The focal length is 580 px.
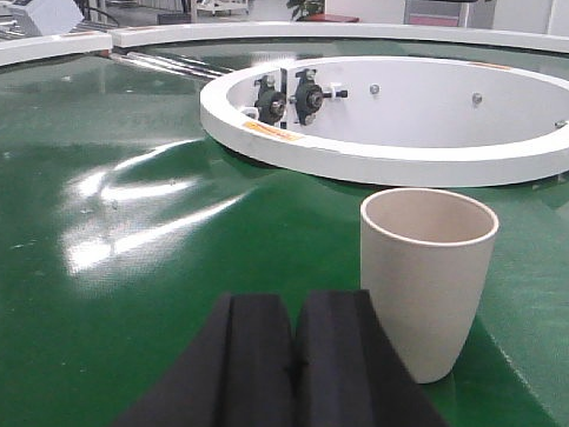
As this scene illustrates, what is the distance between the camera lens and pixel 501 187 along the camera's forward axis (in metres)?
0.63

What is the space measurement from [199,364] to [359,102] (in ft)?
3.53

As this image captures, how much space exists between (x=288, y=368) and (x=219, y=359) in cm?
1.2

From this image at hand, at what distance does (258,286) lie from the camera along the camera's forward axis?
1.456ft

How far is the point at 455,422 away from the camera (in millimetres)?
327

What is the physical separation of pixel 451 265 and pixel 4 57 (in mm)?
1080

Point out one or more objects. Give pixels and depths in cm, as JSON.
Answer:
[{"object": "cream cup", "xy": [427, 280], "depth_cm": 31.0}]

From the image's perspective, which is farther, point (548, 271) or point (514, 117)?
point (514, 117)

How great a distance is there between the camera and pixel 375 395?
9.0 centimetres

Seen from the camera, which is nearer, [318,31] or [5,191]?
[5,191]

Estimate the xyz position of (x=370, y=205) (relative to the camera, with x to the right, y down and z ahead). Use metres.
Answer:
(0.052, -0.005, 0.353)

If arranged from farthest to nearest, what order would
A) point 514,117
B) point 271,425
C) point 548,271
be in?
point 514,117 > point 548,271 > point 271,425

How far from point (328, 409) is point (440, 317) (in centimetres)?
25.0

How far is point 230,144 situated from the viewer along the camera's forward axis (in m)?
0.70

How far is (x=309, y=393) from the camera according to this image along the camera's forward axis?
0.09 m

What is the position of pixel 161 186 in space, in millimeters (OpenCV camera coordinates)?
(-129, -29, 616)

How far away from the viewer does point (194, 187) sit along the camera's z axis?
0.61m

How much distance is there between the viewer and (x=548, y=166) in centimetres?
64.0
